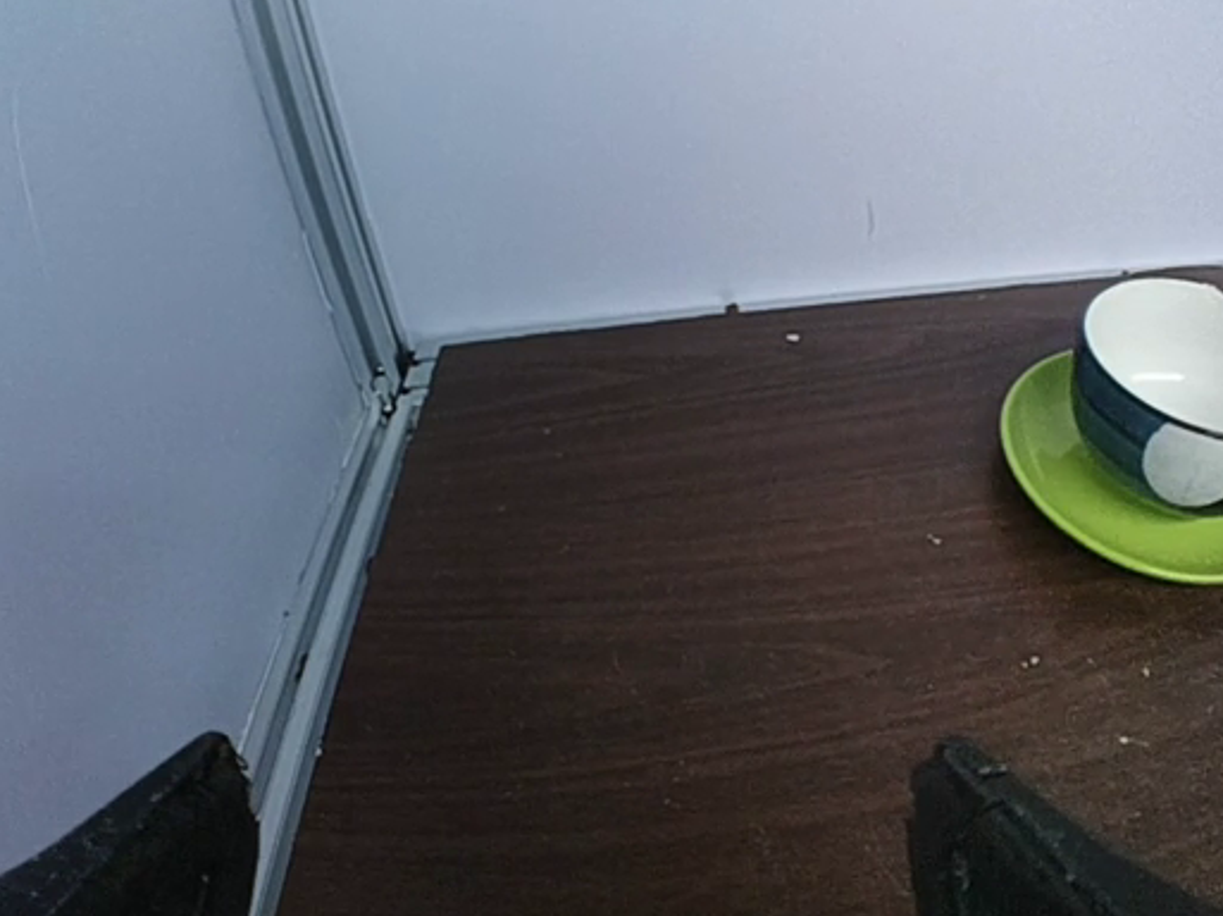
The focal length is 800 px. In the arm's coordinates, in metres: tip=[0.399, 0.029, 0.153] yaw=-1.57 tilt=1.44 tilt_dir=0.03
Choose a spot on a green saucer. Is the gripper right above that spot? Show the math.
Green saucer: at (1155, 542)
Going straight down, the gripper lands: below the image
Error right in the image ≈ 0.204 m
Error up in the image ≈ 0.133 m
Image right, in the arm's axes = (cos(yaw), sin(yaw)) = (cos(-1.57), sin(-1.57)) = (0.001, -1.000)
Image up, in the arm's axes = (-sin(yaw), cos(yaw)) = (1.000, 0.001)
Move = error right · image right + error up · image up = 0.204 · (0.001, -1.000) + 0.133 · (1.000, 0.001) = (0.133, -0.204) m
Target = tip + move = (0.399, 0.029) + (0.133, -0.204) = (0.532, -0.175) m
Length of the move = √(0.133² + (-0.204)²) = 0.244 m
Lined up (within 0.02 m)? 0.244 ≥ 0.02, so no
